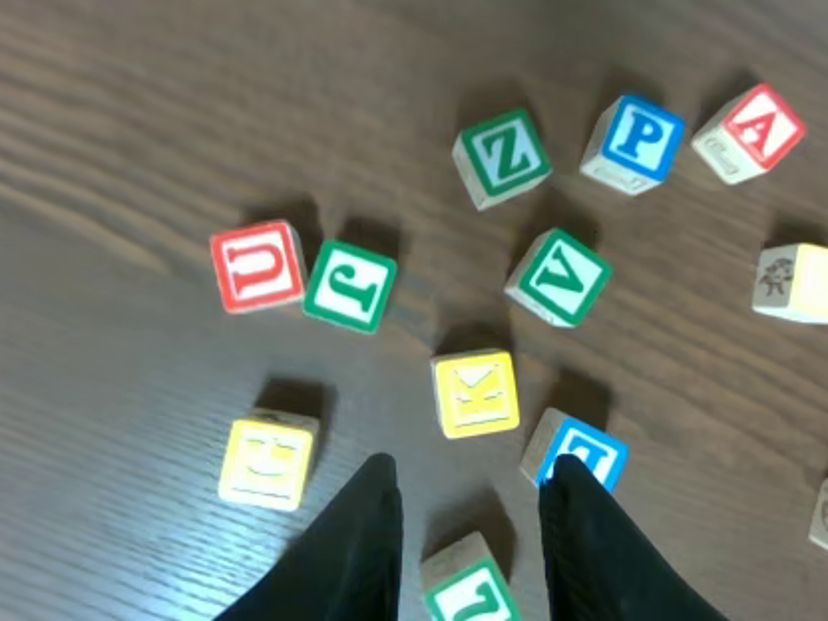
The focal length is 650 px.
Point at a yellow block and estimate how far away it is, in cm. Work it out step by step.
Position in the image: (476, 399)
Opposite edges: (436, 399), (517, 388)
Size in the image = sqrt((517 - 436)**2 + (399 - 388)**2) = 82 px
True size ~ 3.2 cm
Distance from the camera = focal length * true size / size in the image = 650 * 3.2 / 82 = 25.4 cm
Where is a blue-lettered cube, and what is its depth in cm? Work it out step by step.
Position in the image: (627, 162)
Opposite edges: (614, 188), (654, 103)
Size in the image = sqrt((654 - 614)**2 + (188 - 103)**2) = 94 px
True size ~ 4.0 cm
Distance from the camera = focal length * true size / size in the image = 650 * 4.0 / 94 = 27.7 cm
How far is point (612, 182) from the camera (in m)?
0.293
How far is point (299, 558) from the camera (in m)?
0.064
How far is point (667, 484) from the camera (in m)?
0.292
